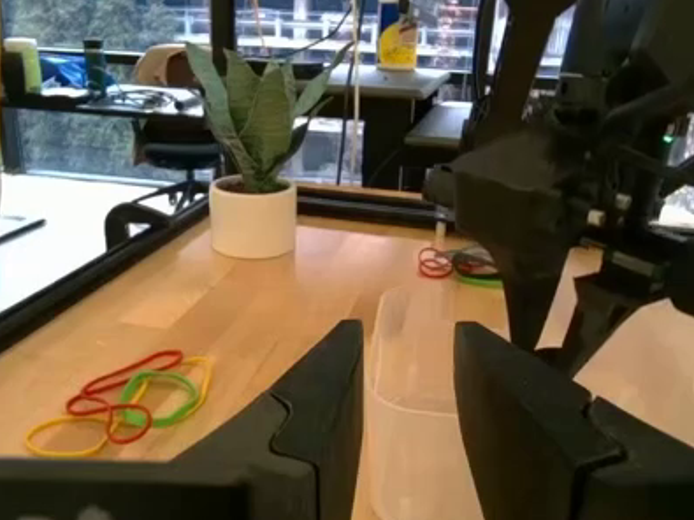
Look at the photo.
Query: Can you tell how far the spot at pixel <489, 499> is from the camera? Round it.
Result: 9 centimeters
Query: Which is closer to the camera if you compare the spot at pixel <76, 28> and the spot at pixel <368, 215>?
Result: The spot at pixel <368, 215>
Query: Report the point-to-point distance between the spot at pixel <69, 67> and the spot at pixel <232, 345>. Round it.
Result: 214 centimeters
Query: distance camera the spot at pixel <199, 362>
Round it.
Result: 43 centimeters
